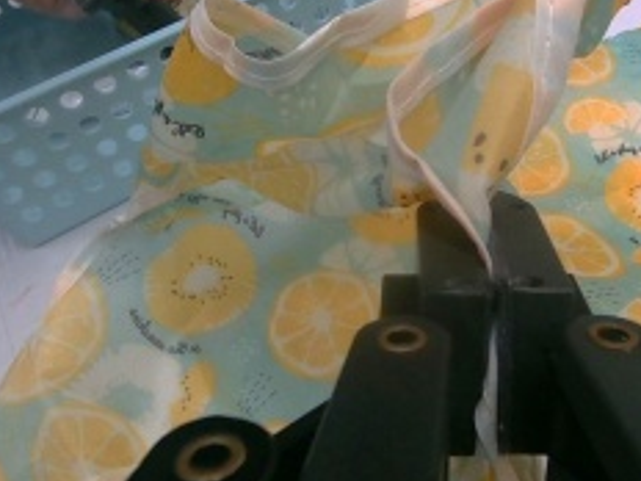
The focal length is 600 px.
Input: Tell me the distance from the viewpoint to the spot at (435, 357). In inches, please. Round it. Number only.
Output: 3
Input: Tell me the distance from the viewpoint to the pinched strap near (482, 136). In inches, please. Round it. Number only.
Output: 4
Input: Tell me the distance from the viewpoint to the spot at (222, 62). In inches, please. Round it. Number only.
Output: 6
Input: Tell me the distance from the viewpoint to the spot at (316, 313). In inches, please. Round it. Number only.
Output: 10
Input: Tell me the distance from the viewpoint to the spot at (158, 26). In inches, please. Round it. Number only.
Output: 14
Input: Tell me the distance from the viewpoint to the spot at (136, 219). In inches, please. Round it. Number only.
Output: 11
